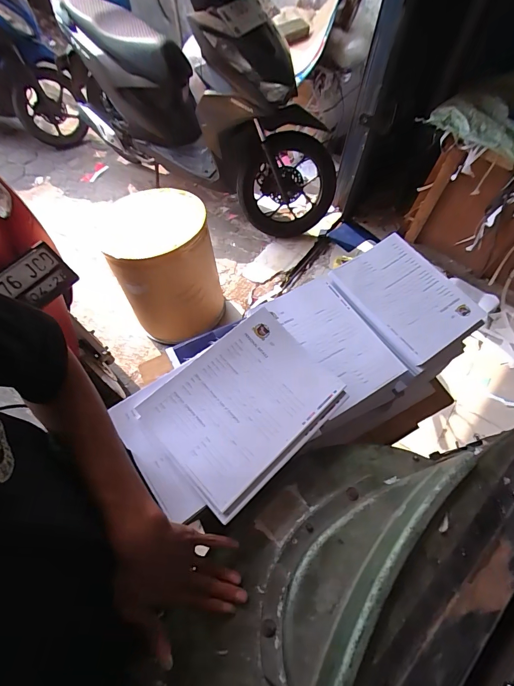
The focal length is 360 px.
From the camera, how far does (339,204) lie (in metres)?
2.03

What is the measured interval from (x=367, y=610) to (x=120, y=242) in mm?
1962

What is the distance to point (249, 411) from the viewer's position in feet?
1.67

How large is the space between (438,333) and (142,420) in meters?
0.54

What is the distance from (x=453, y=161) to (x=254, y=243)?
1.00 m

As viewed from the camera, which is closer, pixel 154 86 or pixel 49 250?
pixel 49 250

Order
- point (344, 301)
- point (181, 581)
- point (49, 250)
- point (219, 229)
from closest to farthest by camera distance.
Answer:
point (181, 581), point (344, 301), point (49, 250), point (219, 229)

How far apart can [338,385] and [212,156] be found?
1721 millimetres

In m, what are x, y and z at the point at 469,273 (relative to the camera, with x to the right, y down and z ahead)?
(1.079, -0.354, 1.817)

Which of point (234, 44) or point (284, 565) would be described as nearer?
point (284, 565)

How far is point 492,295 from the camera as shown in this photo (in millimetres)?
1787

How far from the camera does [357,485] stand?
1.682ft

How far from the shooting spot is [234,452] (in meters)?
0.48

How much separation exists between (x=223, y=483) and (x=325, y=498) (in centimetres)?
15.4

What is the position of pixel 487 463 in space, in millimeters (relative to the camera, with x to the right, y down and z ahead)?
(297, 156, 460)

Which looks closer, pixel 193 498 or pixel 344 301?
pixel 193 498

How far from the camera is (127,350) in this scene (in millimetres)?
1654

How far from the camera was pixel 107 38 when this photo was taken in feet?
5.54

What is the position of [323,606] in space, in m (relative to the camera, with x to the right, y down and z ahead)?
(0.079, 0.311, 0.422)

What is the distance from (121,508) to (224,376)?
22.8 centimetres

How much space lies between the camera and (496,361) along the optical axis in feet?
5.35

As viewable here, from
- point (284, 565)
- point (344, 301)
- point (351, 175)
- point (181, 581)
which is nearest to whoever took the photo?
point (181, 581)

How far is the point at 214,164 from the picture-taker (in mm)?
1860
